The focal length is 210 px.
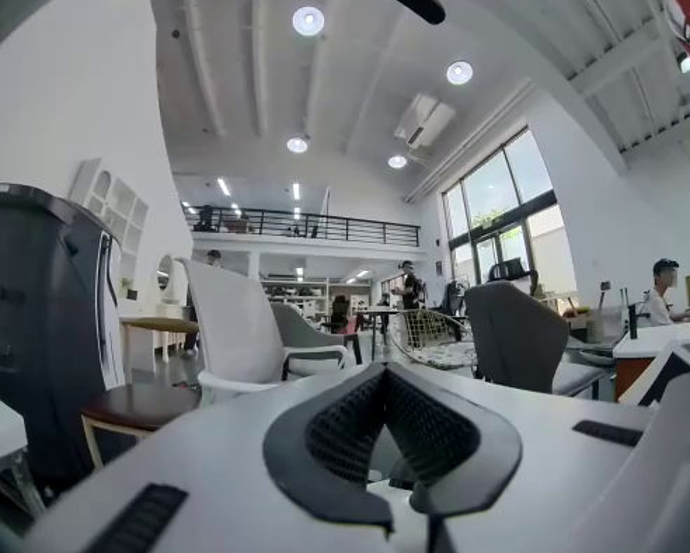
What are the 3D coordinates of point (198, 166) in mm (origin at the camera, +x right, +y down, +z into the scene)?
(-4090, -2863, 4883)

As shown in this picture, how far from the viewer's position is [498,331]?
1.910 ft

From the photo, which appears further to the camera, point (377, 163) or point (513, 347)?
point (377, 163)

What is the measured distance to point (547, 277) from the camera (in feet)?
9.177

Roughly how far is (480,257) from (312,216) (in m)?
4.535

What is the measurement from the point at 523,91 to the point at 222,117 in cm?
701.7

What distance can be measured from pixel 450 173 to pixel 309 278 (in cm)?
499.7

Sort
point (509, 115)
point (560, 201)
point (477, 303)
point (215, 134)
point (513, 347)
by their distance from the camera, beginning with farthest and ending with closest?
point (215, 134) > point (509, 115) > point (560, 201) > point (477, 303) > point (513, 347)

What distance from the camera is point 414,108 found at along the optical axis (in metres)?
3.578

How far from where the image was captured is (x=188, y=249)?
335.6 cm

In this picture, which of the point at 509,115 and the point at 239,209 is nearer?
the point at 509,115

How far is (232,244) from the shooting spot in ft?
16.666

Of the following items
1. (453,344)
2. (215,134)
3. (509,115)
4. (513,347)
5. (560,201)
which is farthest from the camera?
(215,134)

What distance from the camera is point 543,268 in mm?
2874

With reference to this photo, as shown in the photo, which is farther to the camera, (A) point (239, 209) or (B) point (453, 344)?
(A) point (239, 209)

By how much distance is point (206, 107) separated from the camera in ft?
12.932

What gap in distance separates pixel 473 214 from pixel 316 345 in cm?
520.2

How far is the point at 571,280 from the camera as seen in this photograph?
2.331m

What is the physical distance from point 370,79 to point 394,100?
2.442 ft

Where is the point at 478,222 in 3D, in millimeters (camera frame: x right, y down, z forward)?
(3211, -1288, 4353)

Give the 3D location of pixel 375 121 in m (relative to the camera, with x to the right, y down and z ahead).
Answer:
(0.649, -3.923, 4.514)

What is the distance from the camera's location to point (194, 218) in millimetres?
5111

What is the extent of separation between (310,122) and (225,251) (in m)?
3.939
